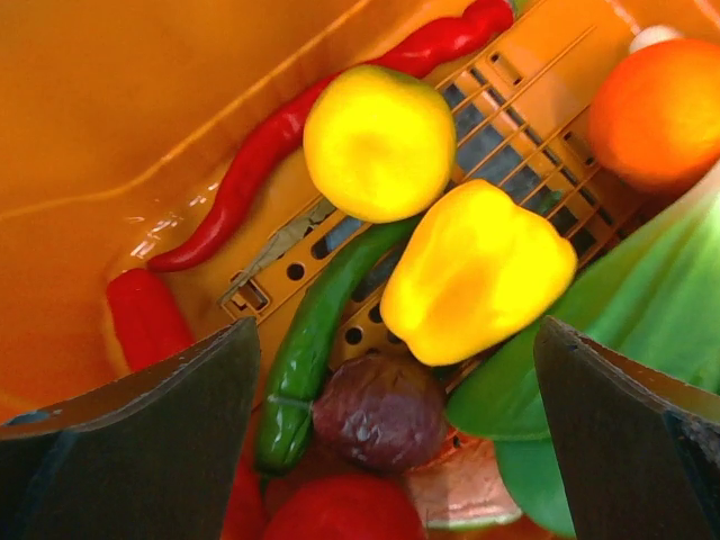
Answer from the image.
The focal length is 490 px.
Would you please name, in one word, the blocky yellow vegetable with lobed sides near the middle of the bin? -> Pepper
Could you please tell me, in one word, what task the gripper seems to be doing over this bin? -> Picking
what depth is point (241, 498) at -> 219 mm
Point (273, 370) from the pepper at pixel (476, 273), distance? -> 107 mm
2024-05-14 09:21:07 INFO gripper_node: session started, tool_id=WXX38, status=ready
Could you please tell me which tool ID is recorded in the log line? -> The tool ID recorded in the log line is WXX38.
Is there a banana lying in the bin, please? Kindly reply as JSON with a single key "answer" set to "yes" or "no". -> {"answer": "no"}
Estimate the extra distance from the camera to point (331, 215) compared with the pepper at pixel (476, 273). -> 63 mm
